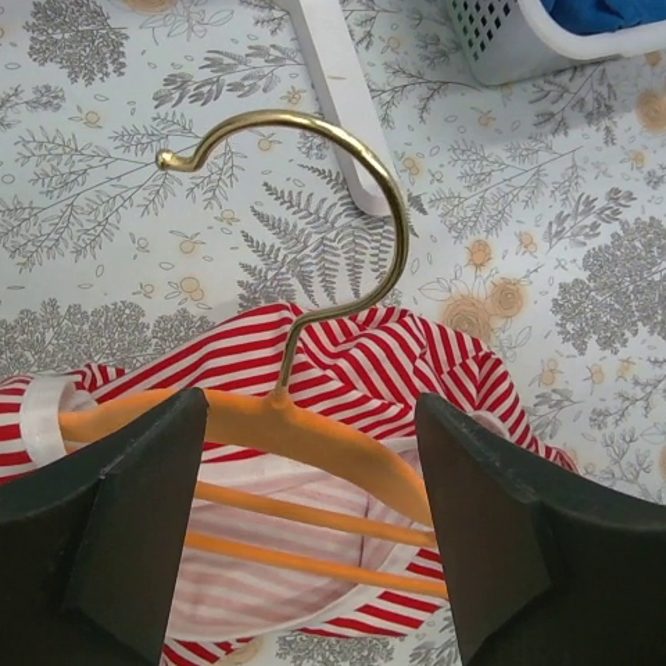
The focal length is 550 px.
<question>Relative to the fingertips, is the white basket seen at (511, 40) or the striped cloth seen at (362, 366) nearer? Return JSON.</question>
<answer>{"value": "striped cloth"}</answer>
